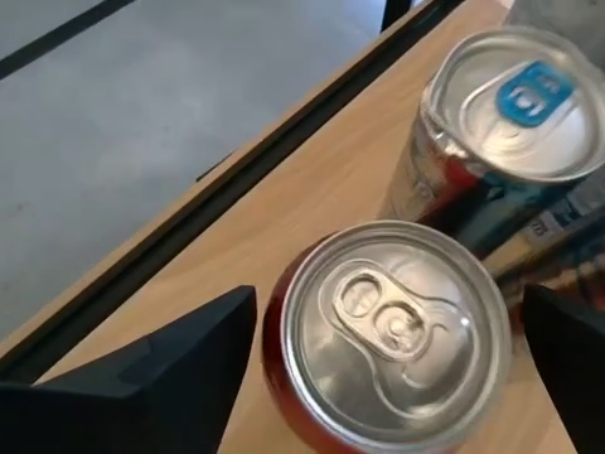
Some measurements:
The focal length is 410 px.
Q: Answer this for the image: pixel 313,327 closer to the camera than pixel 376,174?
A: yes
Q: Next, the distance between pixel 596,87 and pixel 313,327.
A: It comes to 10.5 centimetres.
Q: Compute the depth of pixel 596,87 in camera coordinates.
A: About 10.9 centimetres.
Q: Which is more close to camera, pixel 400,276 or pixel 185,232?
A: The nearer one is pixel 400,276.
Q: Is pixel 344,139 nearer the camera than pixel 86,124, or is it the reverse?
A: I'd say pixel 344,139.
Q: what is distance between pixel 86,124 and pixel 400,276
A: My estimate is 141.6 centimetres.
